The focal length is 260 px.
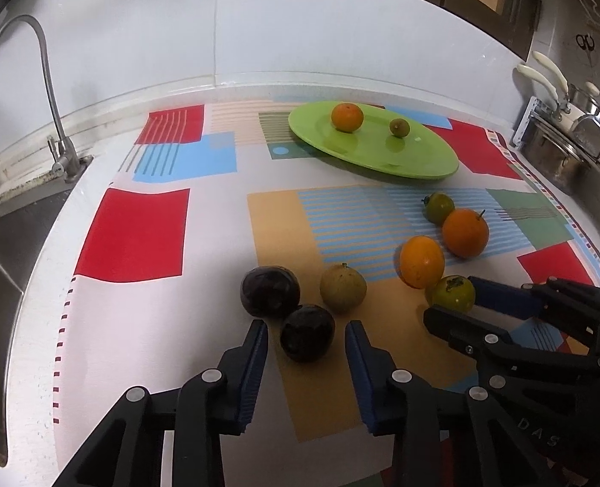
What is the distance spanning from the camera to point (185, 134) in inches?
11.42

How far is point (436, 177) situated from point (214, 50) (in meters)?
0.34

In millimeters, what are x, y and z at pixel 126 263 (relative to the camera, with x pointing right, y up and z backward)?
(-120, -12, -152)

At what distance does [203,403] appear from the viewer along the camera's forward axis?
0.06 meters

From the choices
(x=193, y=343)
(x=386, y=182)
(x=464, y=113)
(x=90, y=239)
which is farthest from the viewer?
(x=464, y=113)

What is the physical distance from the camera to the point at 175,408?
6.3 cm

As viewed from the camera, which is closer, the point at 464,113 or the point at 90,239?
the point at 90,239

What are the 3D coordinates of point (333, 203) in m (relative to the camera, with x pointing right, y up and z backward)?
(0.028, 0.034, -0.215)

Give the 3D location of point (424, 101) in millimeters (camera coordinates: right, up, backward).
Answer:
(230, 273, -403)

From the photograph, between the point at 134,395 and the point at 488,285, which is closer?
the point at 134,395

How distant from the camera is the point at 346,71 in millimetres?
359

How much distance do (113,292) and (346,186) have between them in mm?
207

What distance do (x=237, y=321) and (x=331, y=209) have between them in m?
0.12

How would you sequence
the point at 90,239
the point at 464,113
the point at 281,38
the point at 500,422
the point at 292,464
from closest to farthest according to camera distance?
the point at 500,422 < the point at 292,464 < the point at 90,239 < the point at 281,38 < the point at 464,113

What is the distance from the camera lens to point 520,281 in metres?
0.17

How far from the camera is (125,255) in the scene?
0.509 ft

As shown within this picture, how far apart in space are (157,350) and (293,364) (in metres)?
0.07

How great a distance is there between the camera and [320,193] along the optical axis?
0.729 feet

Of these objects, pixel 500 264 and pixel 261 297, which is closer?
pixel 261 297

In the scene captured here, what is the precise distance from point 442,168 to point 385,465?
0.28 metres

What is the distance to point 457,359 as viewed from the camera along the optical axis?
126mm

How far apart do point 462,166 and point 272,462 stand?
39.7cm

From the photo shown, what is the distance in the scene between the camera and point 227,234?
18.0 cm
